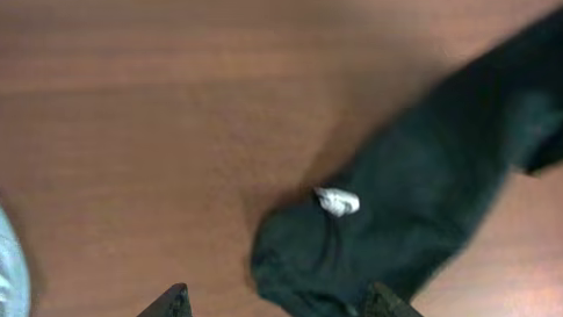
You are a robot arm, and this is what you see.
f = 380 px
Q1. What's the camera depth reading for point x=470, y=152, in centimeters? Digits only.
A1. 39.9

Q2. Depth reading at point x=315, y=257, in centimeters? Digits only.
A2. 37.3

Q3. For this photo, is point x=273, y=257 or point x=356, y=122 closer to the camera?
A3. point x=273, y=257

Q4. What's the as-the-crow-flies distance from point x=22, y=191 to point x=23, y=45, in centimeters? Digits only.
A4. 17.1

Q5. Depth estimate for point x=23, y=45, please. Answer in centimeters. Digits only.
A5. 43.0

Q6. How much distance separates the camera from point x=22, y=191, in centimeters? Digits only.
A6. 38.4

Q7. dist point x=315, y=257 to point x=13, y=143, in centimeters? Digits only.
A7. 33.9

